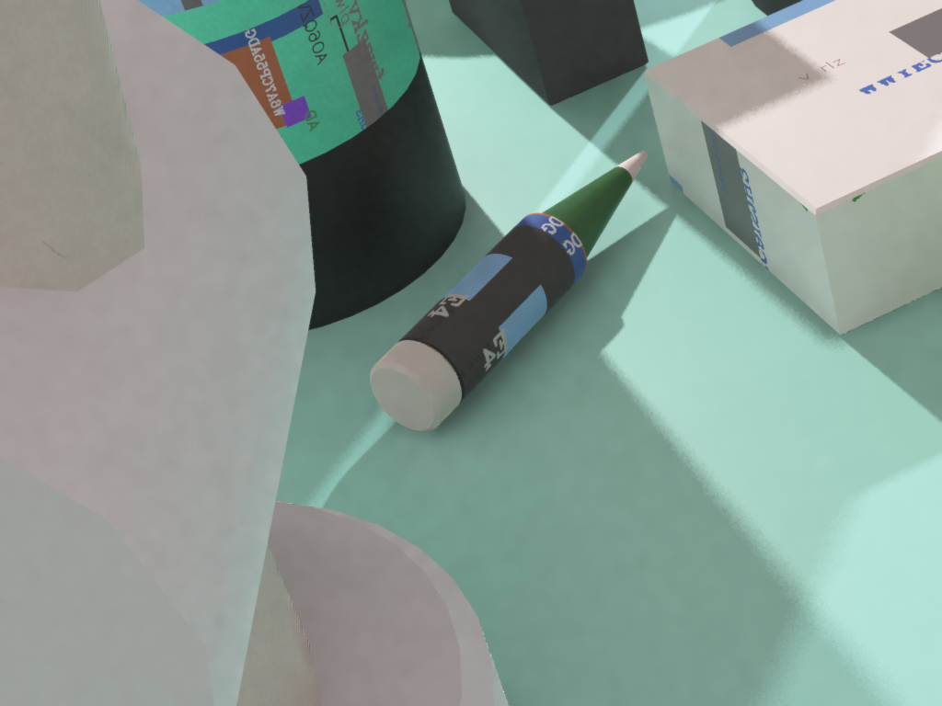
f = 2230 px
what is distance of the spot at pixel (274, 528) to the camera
14.9in
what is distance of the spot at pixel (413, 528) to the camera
16.8in
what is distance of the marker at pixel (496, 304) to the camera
17.9in
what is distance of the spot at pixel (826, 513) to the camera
15.7in
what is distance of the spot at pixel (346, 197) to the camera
18.8in
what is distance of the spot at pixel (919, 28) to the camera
18.4in
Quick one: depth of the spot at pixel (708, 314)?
18.0in
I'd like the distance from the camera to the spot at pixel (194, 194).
11.9in
